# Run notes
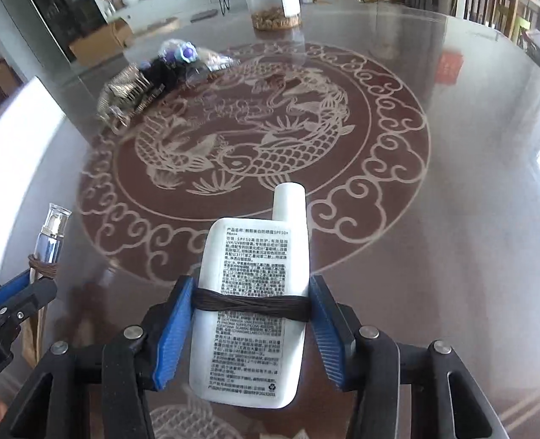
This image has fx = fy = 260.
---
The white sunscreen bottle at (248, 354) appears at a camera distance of 3.9 in.
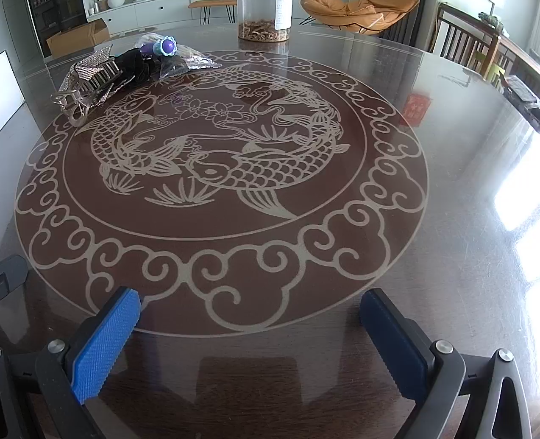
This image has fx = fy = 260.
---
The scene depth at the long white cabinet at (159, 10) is 72.7 in.
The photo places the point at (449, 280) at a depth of 4.9 in.
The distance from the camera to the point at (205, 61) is 9.5 in.
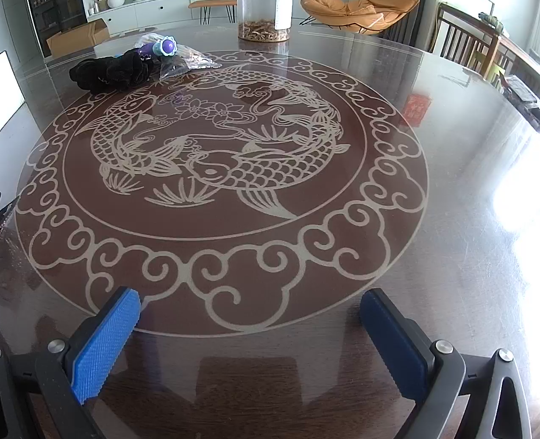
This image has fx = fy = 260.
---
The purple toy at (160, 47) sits 8.2 in from the camera.
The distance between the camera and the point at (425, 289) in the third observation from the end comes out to 5.2 in.
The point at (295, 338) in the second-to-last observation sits 4.2 in from the camera.
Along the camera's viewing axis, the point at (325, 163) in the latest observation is 6.7 in out.
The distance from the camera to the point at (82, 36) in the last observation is 62.5 in.
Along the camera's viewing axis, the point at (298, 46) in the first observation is 11.3 in out.
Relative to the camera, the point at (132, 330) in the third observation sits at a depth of 4.0 in.
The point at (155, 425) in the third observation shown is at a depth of 3.0 in.
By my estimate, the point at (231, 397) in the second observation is 3.5 in from the camera.
